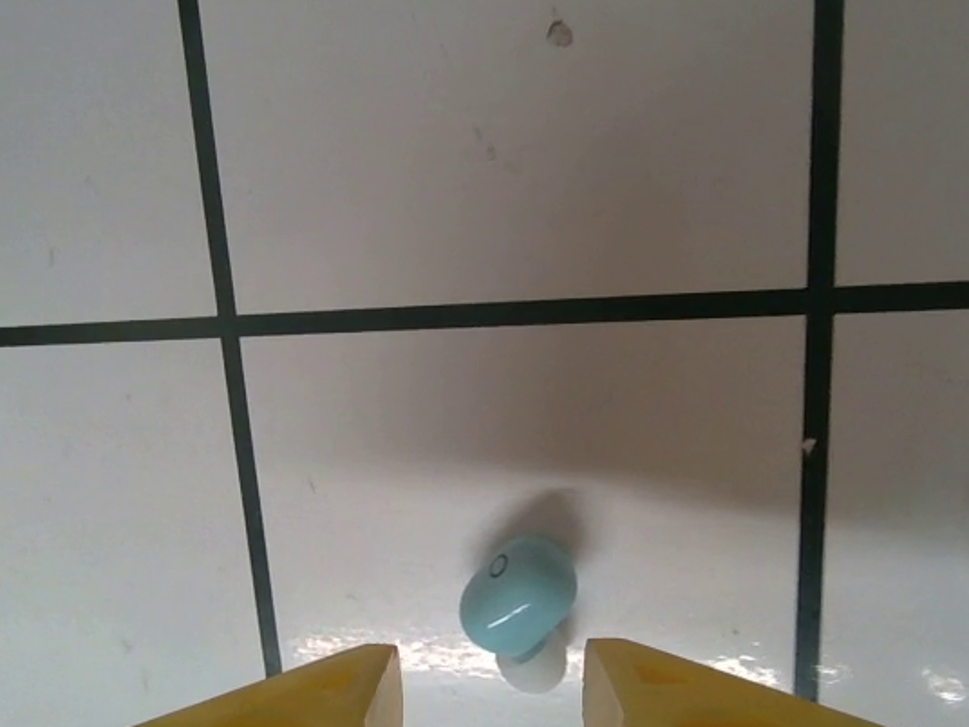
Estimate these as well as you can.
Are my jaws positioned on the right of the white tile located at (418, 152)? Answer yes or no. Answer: yes
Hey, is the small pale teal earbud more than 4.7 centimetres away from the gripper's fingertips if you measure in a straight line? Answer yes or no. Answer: no
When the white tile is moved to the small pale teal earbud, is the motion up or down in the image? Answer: down
